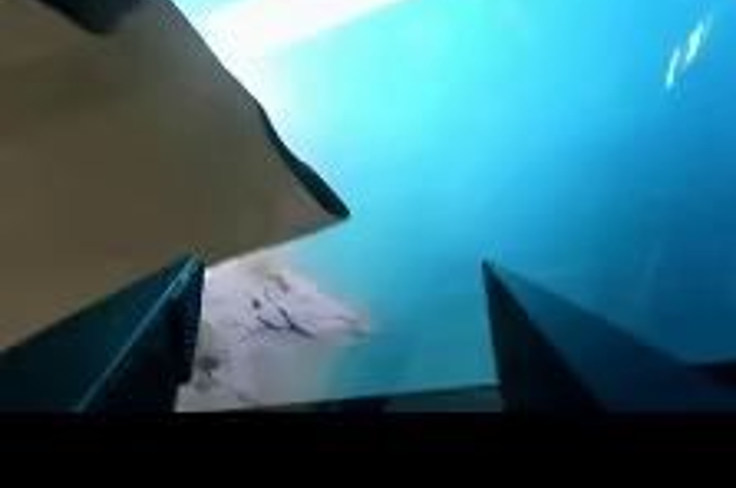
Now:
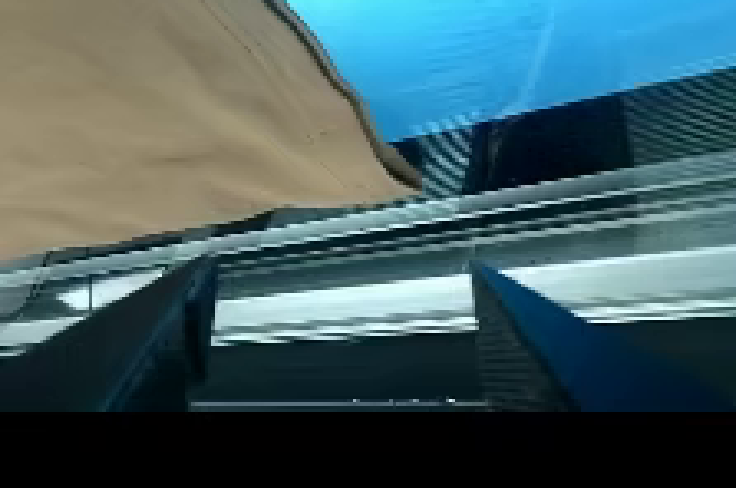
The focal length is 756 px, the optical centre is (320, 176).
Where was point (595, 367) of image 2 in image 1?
on the gripper
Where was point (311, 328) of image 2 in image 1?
out of view
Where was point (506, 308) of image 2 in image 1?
on the gripper
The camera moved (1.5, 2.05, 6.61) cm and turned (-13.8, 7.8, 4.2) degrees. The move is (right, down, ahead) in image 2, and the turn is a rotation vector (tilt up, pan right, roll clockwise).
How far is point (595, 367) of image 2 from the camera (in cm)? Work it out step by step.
In image 1: it moves with the camera, so can't triangulate
Depth ≈ 11.2 cm
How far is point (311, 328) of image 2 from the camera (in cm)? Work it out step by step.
In image 1: out of view, so can't triangulate
Depth ≈ 40.9 cm
